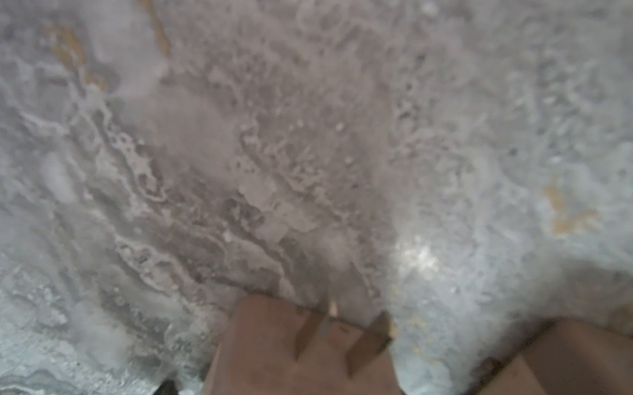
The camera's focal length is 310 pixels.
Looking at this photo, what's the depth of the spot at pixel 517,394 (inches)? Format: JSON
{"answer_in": 3.3}

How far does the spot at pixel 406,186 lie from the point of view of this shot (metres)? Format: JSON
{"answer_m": 0.065}

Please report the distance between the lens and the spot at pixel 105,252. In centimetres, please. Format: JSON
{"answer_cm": 6.6}

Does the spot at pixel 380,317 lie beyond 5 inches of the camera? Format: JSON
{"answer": false}

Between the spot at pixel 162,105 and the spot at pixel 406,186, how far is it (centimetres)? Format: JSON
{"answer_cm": 4.9}

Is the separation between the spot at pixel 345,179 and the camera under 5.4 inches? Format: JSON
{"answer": true}

